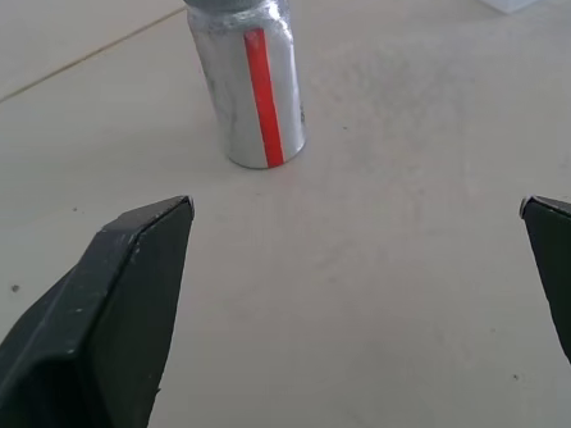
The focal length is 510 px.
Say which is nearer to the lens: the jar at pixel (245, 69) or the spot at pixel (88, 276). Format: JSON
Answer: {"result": "spot at pixel (88, 276)"}
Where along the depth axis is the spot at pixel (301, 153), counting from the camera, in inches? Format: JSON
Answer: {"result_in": 10.5}
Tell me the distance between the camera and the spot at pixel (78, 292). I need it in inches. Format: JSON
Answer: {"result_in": 2.6}
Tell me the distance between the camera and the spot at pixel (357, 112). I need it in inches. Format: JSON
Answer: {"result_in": 11.0}
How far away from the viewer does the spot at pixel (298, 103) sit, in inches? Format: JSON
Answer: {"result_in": 9.9}
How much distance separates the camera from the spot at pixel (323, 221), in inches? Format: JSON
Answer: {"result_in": 9.3}
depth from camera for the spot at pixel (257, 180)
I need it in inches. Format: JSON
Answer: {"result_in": 10.2}
